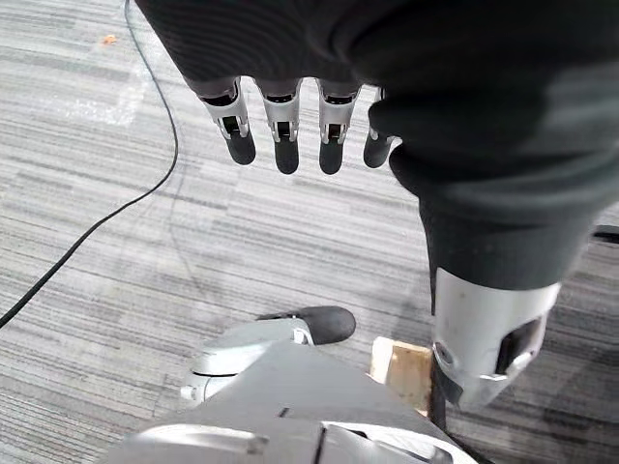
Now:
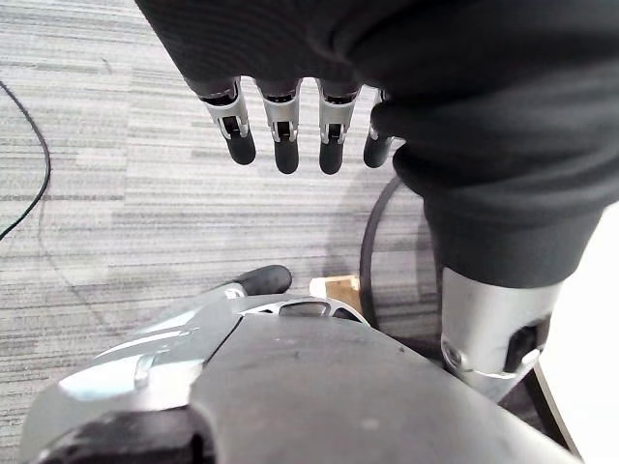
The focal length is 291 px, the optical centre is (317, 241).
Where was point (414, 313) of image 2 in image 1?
[496, 421]
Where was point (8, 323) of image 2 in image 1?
[108, 291]
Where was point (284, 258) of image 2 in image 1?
[353, 305]
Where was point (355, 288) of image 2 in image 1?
[426, 363]
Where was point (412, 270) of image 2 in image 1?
hidden
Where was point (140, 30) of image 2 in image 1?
hidden
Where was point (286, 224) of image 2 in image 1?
[364, 269]
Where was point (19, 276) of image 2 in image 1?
[130, 255]
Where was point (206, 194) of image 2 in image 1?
[295, 221]
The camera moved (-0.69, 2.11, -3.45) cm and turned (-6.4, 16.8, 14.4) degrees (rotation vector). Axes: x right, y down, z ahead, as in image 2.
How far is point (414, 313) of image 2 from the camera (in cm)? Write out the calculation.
In image 1: (496, 421)
Lens distortion: small
With the camera's turn undone = (496, 421) rotated by (6.4, -16.8, -14.4) degrees = (416, 328)
Disparity in y = 328 - 313 = 15 px
Pixels from centre = 328 - 241 = 87 px
Depth = (focal length * move down - pixels from centre * move ahead) / disparity = (291 * 2.11 - 87 * (-3.45)) / 15 = (614.01 - (-300.15)) / 15 = 914.16 / 15 = 60.9 cm
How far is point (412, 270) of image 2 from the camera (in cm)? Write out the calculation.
In image 1: hidden, so can't triangulate
Depth by eye: about 64.4 cm
